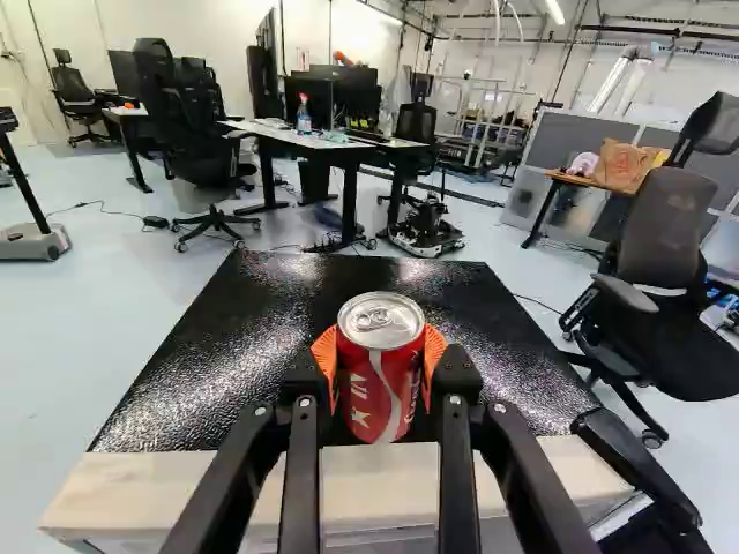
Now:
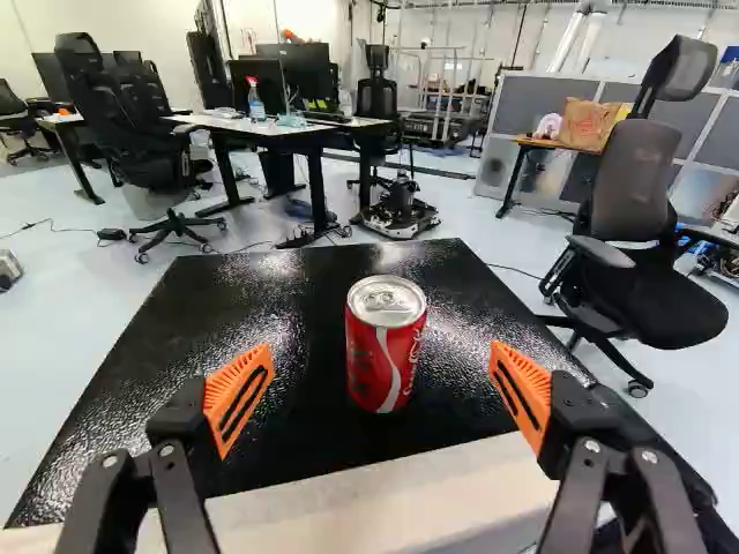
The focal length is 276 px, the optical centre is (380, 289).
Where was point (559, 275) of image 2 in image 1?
[580, 312]
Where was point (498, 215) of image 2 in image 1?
[523, 245]
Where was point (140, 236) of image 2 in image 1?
[181, 226]
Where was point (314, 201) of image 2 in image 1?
[345, 212]
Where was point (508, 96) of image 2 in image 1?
[545, 131]
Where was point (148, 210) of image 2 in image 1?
[192, 204]
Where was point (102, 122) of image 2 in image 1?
[164, 120]
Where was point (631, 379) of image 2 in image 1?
[645, 427]
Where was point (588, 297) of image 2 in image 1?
[608, 337]
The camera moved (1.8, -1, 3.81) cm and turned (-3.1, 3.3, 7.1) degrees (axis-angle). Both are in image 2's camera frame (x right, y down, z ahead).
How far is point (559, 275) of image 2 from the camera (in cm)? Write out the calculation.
Same point in image 1: (580, 312)
Lens distortion: small
Without the rotation = (580, 312) rotated by (3.1, -3.3, -7.1) degrees = (557, 274)
Disparity in x = 557 - 559 = -2 px, too small to triangulate
Estimated depth ≈ 112.7 cm
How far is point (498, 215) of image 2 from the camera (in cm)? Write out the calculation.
Same point in image 1: (523, 245)
Lens distortion: small
Without the rotation = (523, 245) rotated by (3.1, -3.3, -7.1) degrees = (498, 215)
Disparity in x = 498 - 498 = 0 px, too small to triangulate
Estimated depth ≈ 280.3 cm
